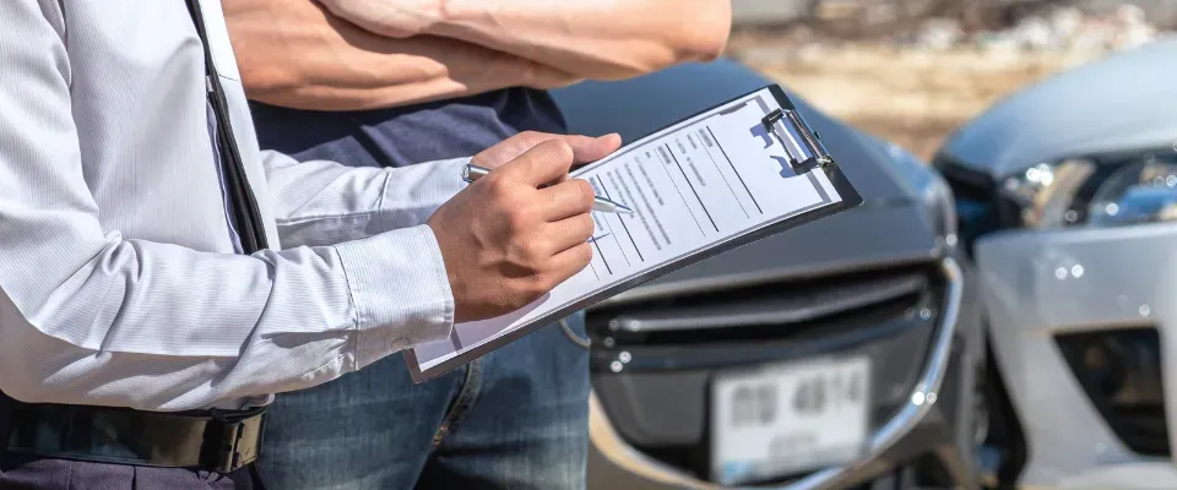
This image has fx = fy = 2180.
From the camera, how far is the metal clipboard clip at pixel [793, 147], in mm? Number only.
1512
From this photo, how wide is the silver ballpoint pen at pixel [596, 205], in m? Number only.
0.010
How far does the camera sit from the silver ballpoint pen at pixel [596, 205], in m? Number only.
1.535
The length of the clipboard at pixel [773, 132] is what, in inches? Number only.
12.7
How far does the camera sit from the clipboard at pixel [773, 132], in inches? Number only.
60.3
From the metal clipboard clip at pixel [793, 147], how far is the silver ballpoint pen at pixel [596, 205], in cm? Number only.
14.4
